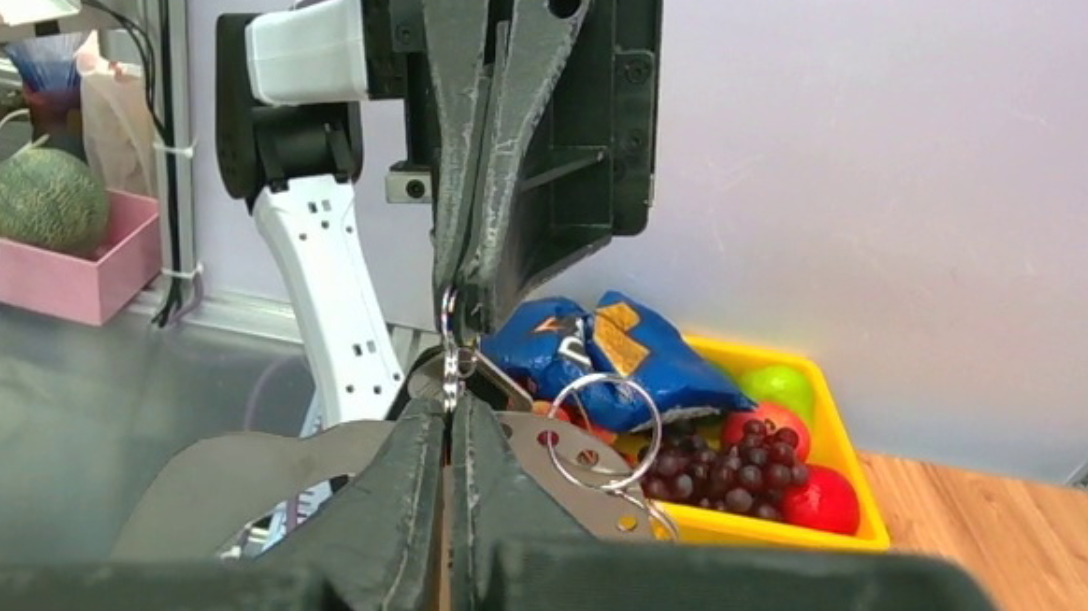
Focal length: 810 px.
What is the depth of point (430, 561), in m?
0.084
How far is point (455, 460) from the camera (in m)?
0.112
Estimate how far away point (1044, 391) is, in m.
0.825
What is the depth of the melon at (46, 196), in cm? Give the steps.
Real size ≈ 9.9 cm
Edge pixels: (34, 246), (58, 151)
Size in the image = √((58 - 34)² + (246 - 151)²) = 98 px
Distance = focal length × real size / size in the image = 810 × 9.9 / 98 = 81.8 cm
